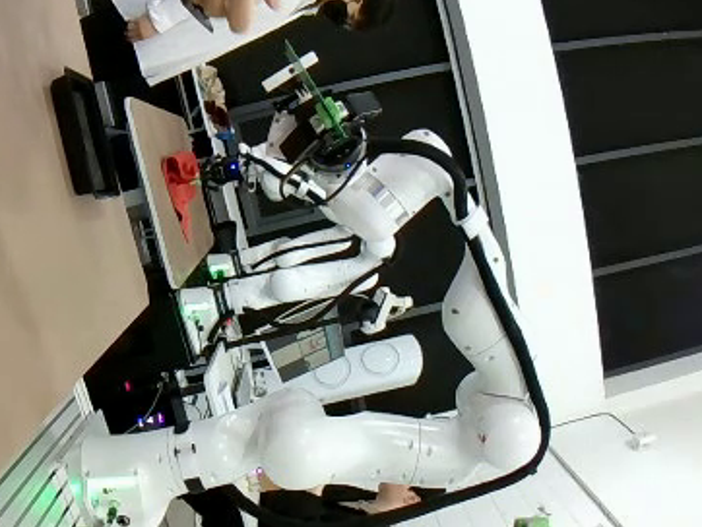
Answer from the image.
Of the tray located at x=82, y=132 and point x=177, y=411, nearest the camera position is the tray located at x=82, y=132.
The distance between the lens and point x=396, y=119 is 15.7 ft.
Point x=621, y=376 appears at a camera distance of 16.6 ft.
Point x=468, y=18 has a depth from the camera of 14.5 ft.
